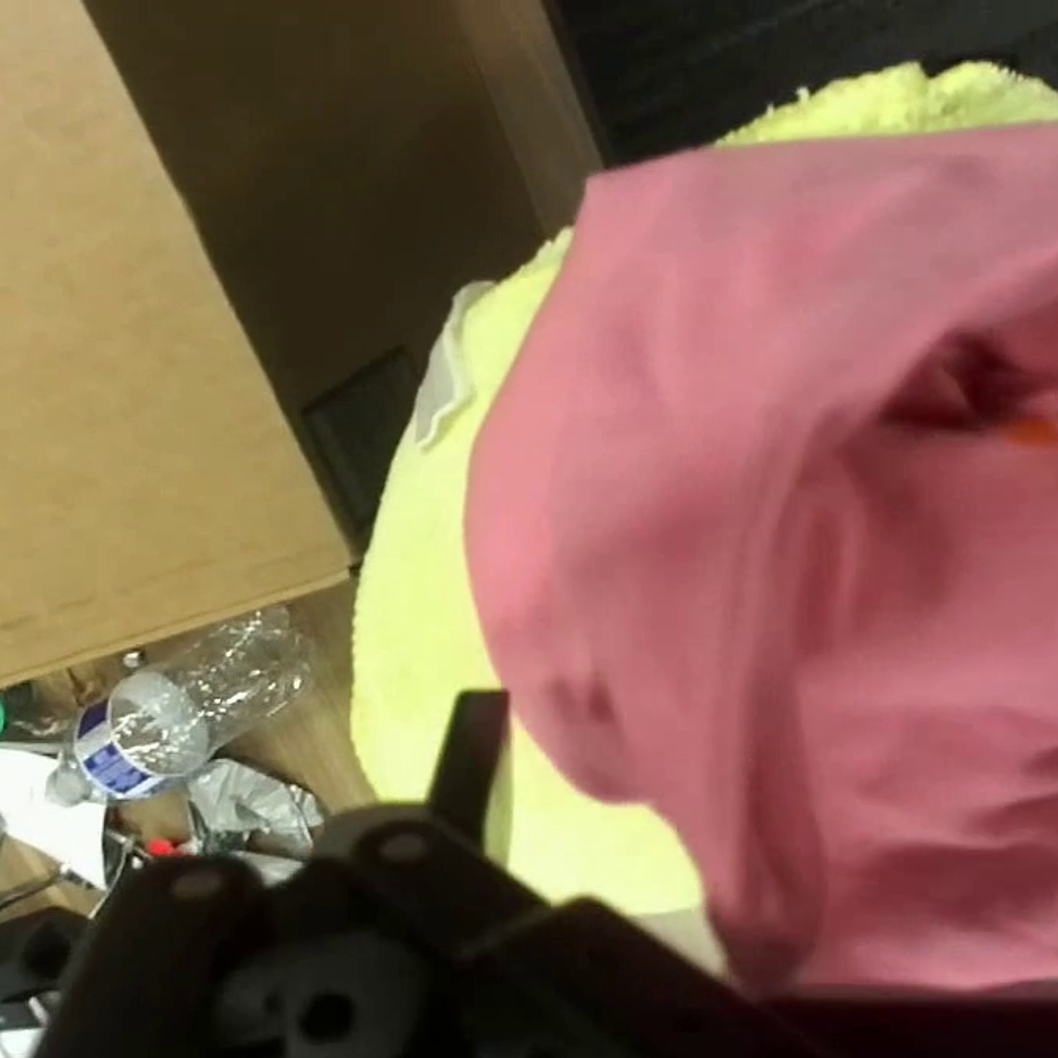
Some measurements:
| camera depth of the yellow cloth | 8.9 inches |
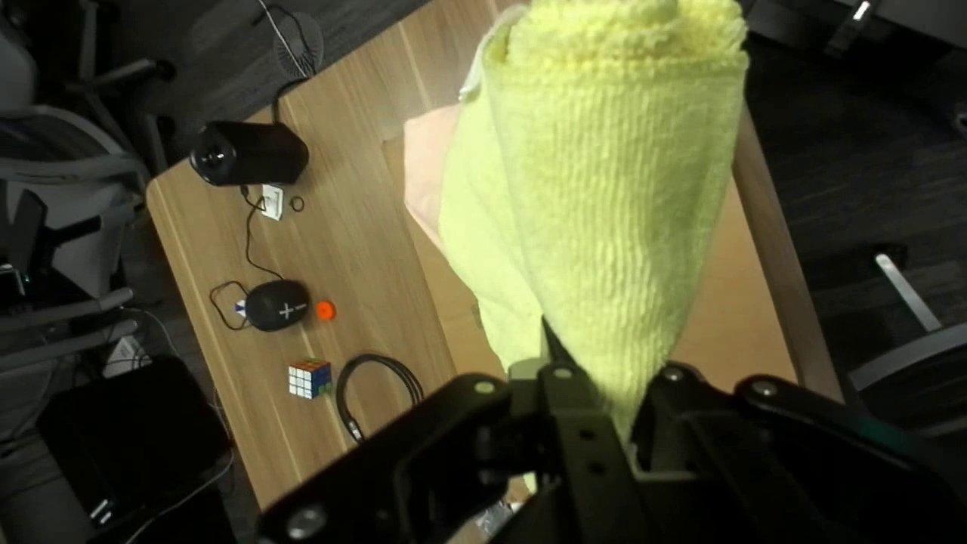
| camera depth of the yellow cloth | 4.6 inches |
